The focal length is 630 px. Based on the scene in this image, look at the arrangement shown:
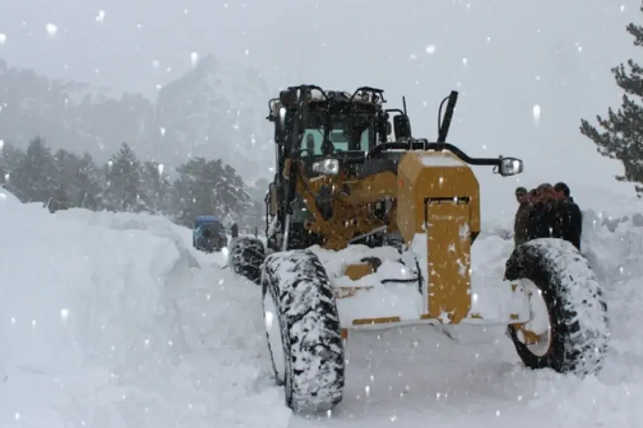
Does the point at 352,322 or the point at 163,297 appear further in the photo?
the point at 163,297

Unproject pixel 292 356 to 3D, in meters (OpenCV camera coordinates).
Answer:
(-0.20, 0.98, 4.35)

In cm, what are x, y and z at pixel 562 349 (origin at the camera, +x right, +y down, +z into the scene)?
(185, 105, 479)

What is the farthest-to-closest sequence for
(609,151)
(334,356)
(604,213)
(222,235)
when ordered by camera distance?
(222,235) > (609,151) > (604,213) > (334,356)

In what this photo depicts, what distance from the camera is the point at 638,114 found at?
15.8 meters

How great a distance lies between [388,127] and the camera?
825 cm

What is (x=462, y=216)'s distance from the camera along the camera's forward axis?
4.40 meters

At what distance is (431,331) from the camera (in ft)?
23.2

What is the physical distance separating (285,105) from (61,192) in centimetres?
4810

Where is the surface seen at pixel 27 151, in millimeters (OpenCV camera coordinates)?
(-29923, -6339, 65389)

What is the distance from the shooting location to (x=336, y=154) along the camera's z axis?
568 centimetres

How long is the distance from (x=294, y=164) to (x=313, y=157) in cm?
43

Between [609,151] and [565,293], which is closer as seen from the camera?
[565,293]

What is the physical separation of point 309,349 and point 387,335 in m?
2.74

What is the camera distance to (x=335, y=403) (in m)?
4.45

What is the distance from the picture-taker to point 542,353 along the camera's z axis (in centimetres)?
513

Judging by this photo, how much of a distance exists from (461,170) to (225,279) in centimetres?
448

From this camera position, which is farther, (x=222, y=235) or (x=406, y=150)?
(x=222, y=235)

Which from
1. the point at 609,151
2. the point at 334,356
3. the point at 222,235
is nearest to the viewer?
the point at 334,356

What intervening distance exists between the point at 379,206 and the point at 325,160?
8.50 ft

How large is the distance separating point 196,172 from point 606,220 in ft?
188

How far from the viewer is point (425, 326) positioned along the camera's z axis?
7.09m

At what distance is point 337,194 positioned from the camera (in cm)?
674
